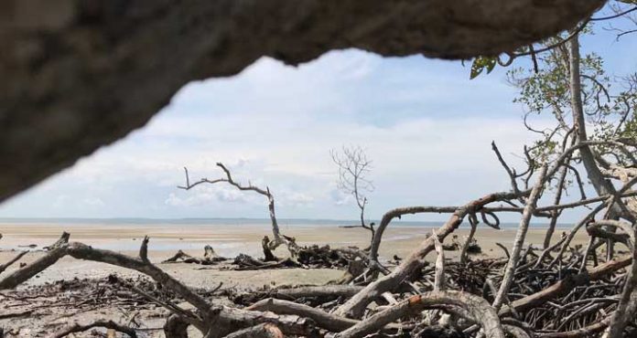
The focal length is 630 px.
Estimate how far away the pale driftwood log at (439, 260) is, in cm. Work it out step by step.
Edge pixels: (435, 230), (437, 290)
Actual size ≈ 33.1 cm
Apparent size = √((437 - 435)² + (290 - 230)²) = 60 px
Distance from the camera = focal length · actual size / apparent size = 630 · 33.1 / 60 = 347.6 cm
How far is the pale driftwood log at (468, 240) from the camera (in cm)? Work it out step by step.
Edge pixels: (475, 213), (462, 262)
Actual size ≈ 37.0 cm
Apparent size = √((475 - 462)² + (262 - 213)²) = 51 px
Distance from the camera = focal length · actual size / apparent size = 630 · 37.0 / 51 = 457.1 cm
